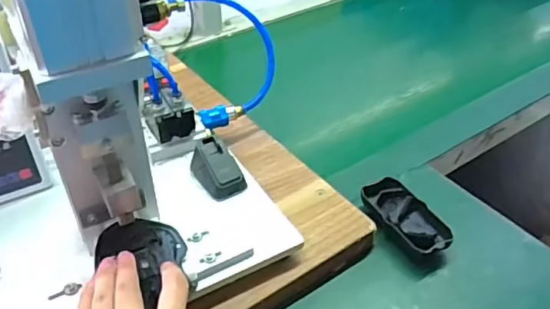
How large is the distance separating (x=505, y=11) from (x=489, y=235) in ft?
2.40

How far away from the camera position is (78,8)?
0.31m

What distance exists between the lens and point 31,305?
46.8 centimetres

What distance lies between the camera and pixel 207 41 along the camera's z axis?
96.0cm

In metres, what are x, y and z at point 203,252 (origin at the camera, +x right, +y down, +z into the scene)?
(-0.067, 0.091, 0.505)

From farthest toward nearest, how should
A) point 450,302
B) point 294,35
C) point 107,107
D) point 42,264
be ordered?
point 294,35, point 450,302, point 42,264, point 107,107

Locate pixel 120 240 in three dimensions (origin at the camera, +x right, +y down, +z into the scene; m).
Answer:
(-0.131, 0.074, 0.463)

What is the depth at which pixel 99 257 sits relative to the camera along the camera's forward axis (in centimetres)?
45.9

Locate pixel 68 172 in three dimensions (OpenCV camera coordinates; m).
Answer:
(-0.167, 0.015, 0.439)

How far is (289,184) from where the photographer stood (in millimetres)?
636

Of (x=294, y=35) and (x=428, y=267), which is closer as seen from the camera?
(x=428, y=267)

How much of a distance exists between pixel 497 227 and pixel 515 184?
2.476 ft

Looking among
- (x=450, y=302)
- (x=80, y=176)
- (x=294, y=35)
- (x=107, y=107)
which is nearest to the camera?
(x=107, y=107)

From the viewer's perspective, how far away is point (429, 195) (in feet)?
2.11

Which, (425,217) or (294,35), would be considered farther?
(294,35)

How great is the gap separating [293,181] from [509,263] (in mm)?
252

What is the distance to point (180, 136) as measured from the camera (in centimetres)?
62.3

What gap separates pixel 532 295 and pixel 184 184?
0.38 m

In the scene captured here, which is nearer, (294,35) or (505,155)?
(294,35)

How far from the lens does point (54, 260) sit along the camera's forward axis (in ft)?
1.64

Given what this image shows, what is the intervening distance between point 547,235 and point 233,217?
1055 millimetres

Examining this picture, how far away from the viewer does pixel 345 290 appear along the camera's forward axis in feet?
1.77

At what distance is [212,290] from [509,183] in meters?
1.03
